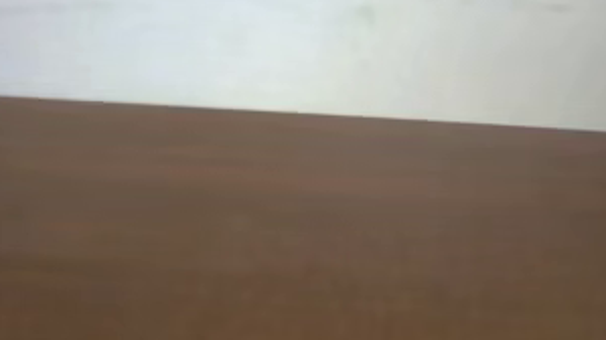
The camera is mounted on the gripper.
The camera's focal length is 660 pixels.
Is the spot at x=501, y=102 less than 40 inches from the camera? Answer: yep
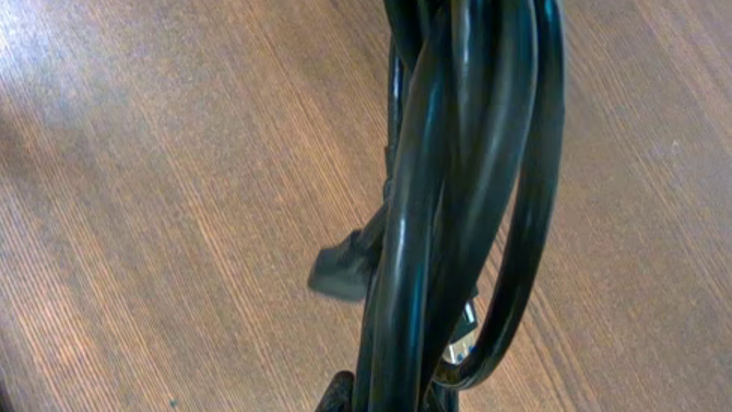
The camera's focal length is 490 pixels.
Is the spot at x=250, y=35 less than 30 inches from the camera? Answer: yep
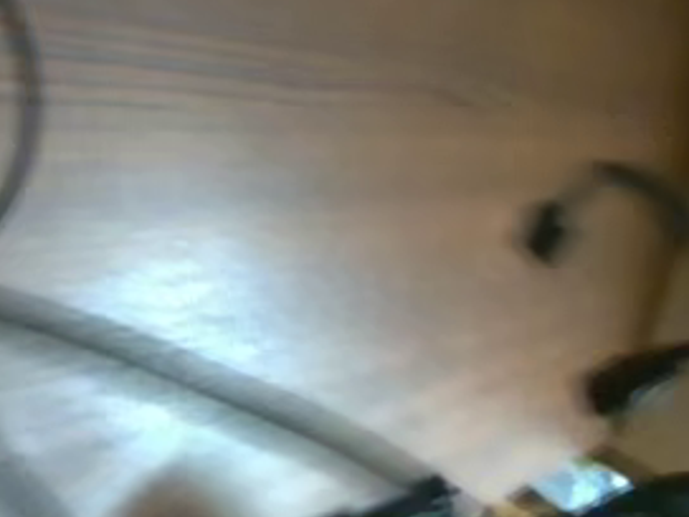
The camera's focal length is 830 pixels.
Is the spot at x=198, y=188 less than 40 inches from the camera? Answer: yep
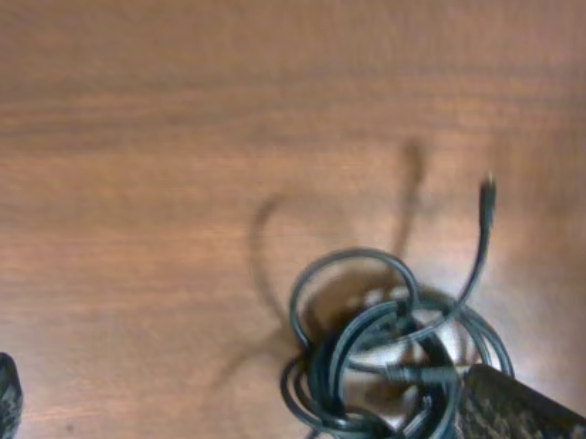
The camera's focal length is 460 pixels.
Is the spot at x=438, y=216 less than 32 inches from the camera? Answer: yep
